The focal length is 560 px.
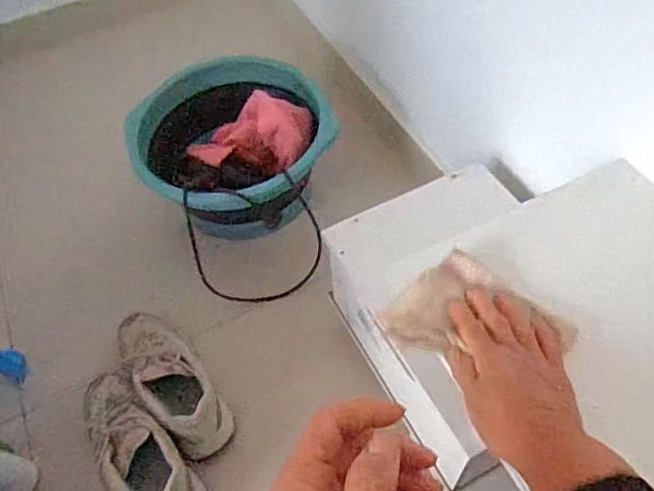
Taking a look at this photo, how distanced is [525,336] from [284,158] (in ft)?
2.08

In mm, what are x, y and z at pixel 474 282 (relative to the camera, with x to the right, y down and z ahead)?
(138, 35, 526)

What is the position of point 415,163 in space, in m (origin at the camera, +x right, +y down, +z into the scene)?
(0.175, -0.163, 1.113)

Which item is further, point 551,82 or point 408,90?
point 408,90

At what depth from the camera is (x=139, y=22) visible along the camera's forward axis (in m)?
1.34

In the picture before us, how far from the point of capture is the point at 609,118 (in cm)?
74.5

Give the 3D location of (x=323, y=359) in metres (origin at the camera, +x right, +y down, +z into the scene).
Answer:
(-0.006, 0.204, 1.001)

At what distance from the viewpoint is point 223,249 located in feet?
2.96

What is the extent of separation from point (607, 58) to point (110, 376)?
825 millimetres

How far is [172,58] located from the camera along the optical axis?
1387 millimetres

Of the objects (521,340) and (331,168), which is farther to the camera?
(331,168)

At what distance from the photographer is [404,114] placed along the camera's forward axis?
1065 millimetres

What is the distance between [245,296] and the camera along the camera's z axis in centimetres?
93.9

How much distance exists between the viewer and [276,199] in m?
0.92

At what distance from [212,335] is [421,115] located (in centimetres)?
53.5

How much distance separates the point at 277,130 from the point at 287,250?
8.68 inches

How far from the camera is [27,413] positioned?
954 mm

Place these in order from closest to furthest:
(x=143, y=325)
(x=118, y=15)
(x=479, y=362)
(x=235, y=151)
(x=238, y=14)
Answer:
(x=479, y=362) → (x=143, y=325) → (x=235, y=151) → (x=118, y=15) → (x=238, y=14)

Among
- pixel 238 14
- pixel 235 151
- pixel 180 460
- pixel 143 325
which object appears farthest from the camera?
pixel 238 14

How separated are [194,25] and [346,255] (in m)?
0.97

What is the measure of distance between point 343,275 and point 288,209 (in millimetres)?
230

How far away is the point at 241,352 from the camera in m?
0.95

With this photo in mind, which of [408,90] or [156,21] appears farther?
[156,21]
